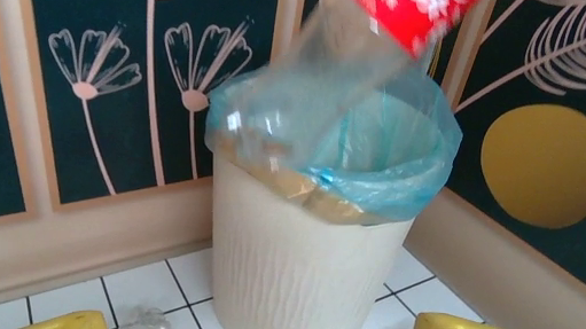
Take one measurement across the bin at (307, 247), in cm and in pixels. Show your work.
True size ≈ 20.7 cm
Opposite edges: (213, 249), (373, 300)
Size in pixels = √((373 - 213)² + (300 - 249)²) = 168 px
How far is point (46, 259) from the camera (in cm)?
65.6
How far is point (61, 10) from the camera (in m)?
0.498
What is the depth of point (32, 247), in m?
0.635
